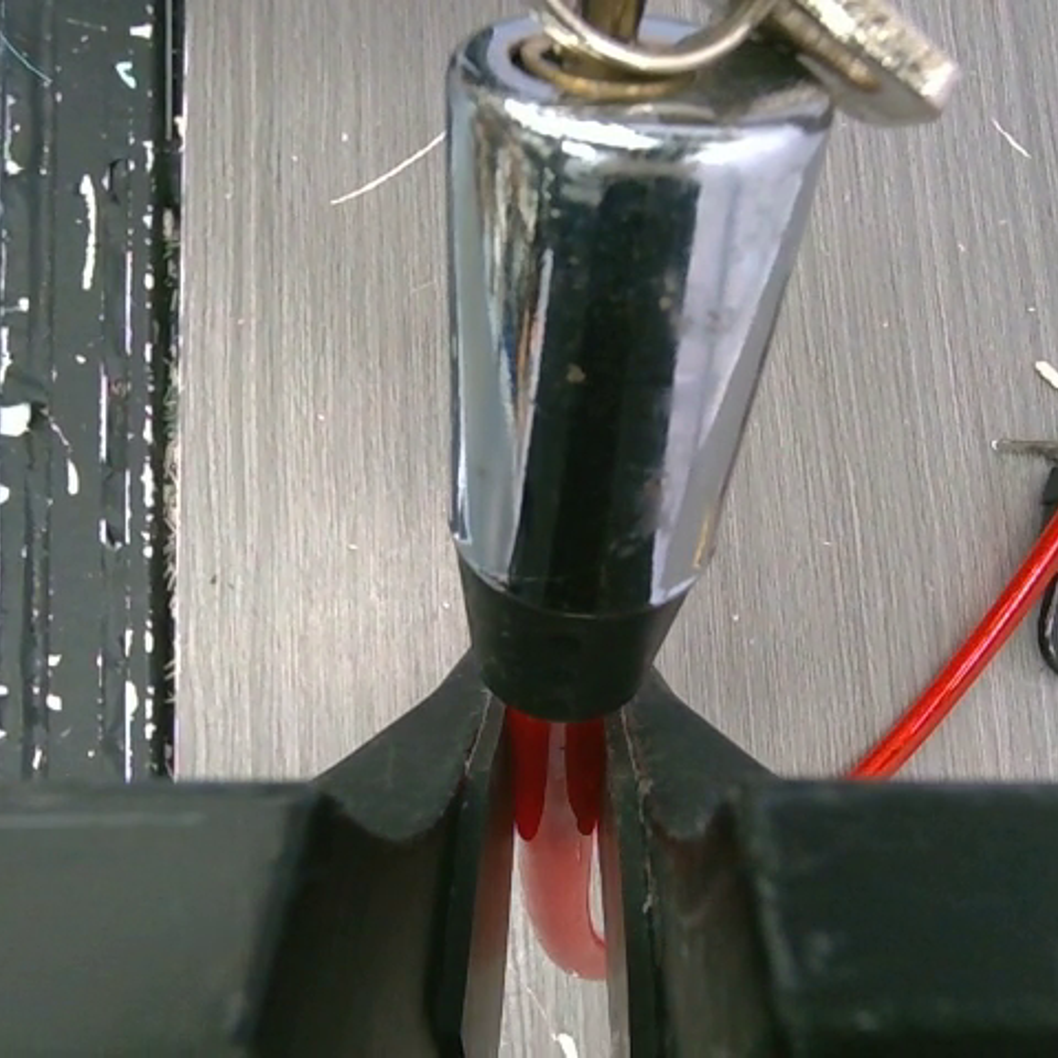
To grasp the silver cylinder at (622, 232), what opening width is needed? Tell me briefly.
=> Approximately 2.4 centimeters.
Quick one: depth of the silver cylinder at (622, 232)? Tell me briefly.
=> Maybe 5.4 centimeters.
